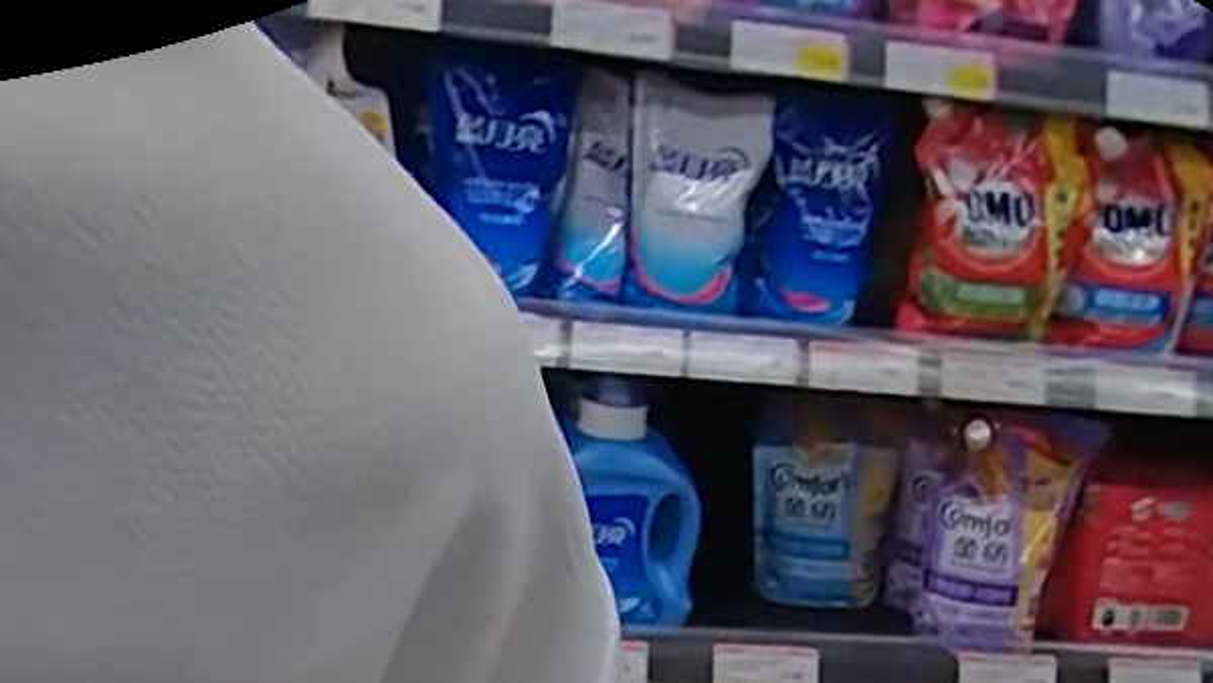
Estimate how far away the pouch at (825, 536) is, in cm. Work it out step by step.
Edge pixels: (827, 443), (827, 609)
Real size ≈ 16.1 cm
Size in the image = 609 − 443 = 166 px
Focal length ≈ 1210 px
Depth = focal length × real size / size in the image = 1210 × 16.1 / 166 = 117.4 cm
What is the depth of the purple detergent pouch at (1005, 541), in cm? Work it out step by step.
Edge pixels: (1012, 412), (966, 642)
Real size ≈ 21.5 cm
Size in the image = √((1012 − 966)² + (642 − 412)²) = 235 px
Depth = focal length × real size / size in the image = 1210 × 21.5 / 235 = 110.7 cm
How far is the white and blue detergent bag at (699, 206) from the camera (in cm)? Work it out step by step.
Edge pixels: (704, 88), (687, 308)
Real size ≈ 18.3 cm
Size in the image = √((704 − 687)² + (308 − 88)²) = 221 px
Depth = focal length × real size / size in the image = 1210 × 18.3 / 221 = 100.2 cm
